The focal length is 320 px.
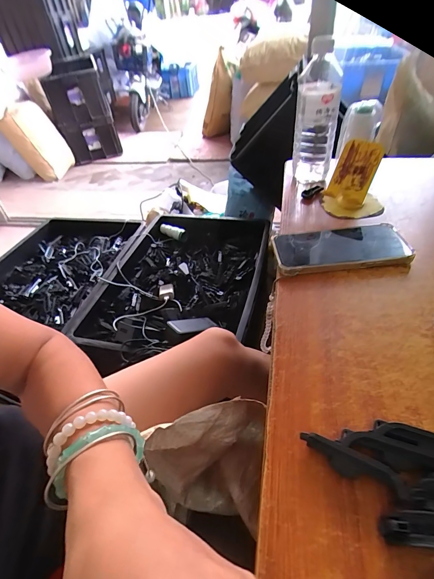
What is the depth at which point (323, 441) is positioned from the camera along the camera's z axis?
0.770 ft

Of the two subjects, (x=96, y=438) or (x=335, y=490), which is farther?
(x=335, y=490)

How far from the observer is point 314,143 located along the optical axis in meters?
0.55

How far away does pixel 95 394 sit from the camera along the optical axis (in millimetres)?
236

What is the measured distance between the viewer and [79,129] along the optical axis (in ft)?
8.15

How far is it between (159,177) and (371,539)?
7.707 feet

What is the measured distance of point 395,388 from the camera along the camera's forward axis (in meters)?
0.28

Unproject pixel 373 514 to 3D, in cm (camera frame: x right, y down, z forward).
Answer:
(10.5, 15.1, 21.3)

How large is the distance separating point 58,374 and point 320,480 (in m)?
0.21

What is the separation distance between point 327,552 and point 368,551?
1.01 inches

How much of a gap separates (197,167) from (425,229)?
2.10 metres

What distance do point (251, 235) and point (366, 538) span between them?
3.025ft

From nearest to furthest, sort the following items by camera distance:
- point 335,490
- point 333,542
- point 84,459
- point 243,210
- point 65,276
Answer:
point 84,459 < point 333,542 < point 335,490 < point 65,276 < point 243,210

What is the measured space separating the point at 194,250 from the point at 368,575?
2.988ft

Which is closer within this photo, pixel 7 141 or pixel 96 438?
pixel 96 438

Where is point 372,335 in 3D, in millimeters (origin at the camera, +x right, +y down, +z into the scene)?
(160, 47, 325)

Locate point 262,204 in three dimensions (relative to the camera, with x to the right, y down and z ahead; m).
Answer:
(0.164, -0.306, 1.140)

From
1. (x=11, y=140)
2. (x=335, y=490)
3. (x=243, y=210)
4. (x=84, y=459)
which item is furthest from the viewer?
(x=11, y=140)

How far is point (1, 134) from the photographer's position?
224.9 cm

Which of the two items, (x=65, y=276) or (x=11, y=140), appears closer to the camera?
(x=65, y=276)

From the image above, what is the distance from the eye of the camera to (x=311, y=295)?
0.38 m

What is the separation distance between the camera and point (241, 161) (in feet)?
3.26

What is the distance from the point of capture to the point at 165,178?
7.340 feet
